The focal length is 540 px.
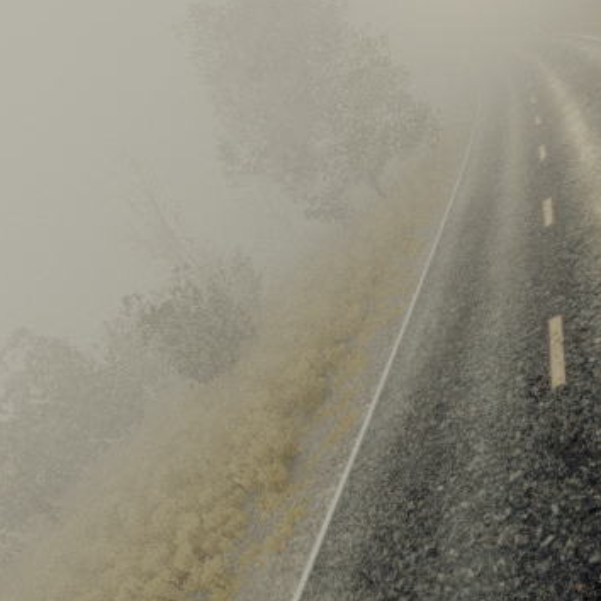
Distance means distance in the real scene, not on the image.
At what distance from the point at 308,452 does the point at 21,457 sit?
57.0 feet

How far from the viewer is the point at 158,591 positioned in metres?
9.73

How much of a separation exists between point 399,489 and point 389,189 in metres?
29.1

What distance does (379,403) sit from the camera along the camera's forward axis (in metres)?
9.22

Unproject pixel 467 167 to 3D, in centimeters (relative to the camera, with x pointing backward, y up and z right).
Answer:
(-2149, 544, 688)

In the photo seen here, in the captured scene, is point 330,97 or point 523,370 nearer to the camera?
point 523,370

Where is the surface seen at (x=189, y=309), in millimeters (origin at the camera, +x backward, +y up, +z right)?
(-22938, -392, -4357)

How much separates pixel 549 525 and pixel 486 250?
7752 millimetres

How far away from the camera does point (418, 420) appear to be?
7556 millimetres

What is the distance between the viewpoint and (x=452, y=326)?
931cm

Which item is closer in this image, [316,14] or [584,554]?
[584,554]

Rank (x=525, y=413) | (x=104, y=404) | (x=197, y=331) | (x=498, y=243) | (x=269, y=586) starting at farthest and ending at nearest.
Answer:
(x=104, y=404)
(x=197, y=331)
(x=498, y=243)
(x=269, y=586)
(x=525, y=413)

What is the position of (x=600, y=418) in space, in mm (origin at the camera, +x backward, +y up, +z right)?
(-4803, -1123, 2851)

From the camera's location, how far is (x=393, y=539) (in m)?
5.84

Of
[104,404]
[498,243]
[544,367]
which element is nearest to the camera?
[544,367]

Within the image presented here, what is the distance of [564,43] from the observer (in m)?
32.0

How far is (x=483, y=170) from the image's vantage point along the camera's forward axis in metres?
18.4

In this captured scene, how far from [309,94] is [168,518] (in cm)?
2125

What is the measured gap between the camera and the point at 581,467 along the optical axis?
4.51 meters

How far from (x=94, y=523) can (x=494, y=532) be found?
15.4m

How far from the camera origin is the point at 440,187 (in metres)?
22.5

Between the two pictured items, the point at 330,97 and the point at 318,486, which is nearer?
the point at 318,486
